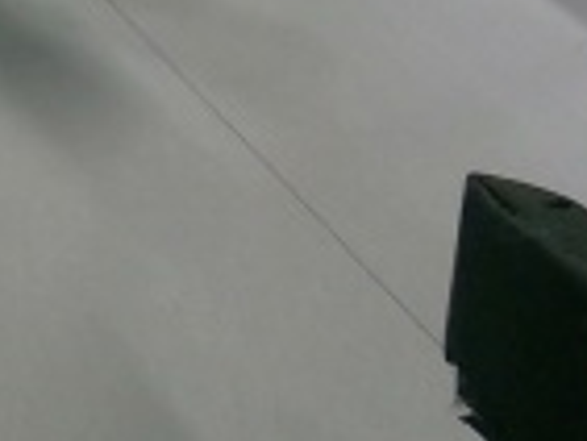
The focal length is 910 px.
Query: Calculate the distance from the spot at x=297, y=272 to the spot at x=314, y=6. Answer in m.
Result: Best guess: 0.079 meters.
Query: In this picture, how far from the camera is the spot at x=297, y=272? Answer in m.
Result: About 0.186 meters from the camera.
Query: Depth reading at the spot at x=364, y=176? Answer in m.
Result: 0.203 meters.
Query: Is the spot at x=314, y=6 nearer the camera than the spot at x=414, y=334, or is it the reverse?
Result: Going with the spot at x=414, y=334.
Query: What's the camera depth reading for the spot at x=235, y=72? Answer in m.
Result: About 0.215 meters.
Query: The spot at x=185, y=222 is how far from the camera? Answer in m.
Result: Depth: 0.188 meters.
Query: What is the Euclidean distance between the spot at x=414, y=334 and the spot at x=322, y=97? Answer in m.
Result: Around 0.062 meters.
